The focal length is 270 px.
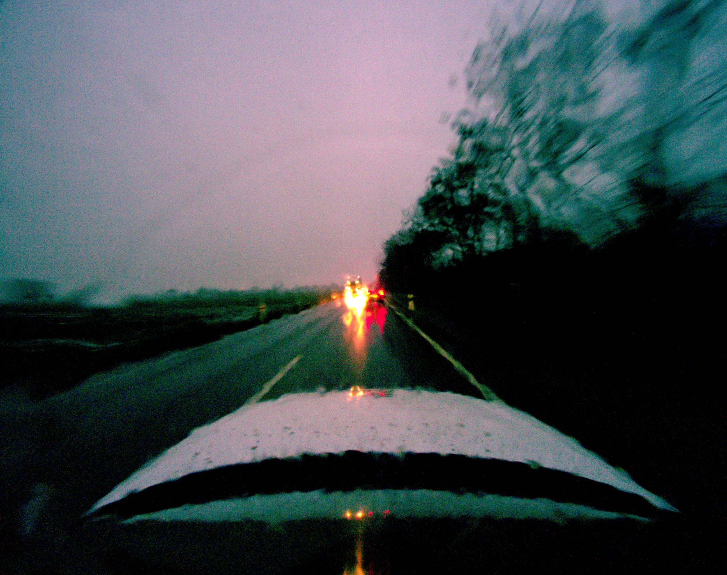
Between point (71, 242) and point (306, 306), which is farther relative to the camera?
point (306, 306)

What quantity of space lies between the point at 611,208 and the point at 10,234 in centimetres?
2067

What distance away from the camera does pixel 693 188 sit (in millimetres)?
9900

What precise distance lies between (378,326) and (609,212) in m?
15.9

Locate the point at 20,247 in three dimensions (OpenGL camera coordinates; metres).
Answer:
(-9.23, 1.02, -7.22)

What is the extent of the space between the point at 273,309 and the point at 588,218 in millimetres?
17725

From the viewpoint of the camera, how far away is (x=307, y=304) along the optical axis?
91.6 feet

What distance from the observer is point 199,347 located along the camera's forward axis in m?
8.01

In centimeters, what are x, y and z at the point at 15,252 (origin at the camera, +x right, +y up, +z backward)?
(-925, 86, -711)

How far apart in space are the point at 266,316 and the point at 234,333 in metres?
8.20

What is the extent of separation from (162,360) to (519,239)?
14119 millimetres

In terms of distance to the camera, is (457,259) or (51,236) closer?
(51,236)

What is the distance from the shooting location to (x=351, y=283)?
57.0 m

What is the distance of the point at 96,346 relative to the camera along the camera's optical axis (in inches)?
628

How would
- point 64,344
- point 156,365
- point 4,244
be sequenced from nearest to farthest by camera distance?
point 156,365 → point 4,244 → point 64,344

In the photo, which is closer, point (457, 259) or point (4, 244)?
point (4, 244)

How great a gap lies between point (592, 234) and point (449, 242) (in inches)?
515

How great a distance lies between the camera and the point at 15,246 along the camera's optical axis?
23.5ft

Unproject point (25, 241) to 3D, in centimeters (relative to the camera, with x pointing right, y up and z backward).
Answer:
(-914, 117, -724)

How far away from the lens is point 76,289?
7.90m

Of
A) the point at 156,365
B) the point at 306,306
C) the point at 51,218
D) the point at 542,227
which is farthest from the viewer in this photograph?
the point at 306,306

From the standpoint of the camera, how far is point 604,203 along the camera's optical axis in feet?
39.5

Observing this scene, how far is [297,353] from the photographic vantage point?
641 centimetres
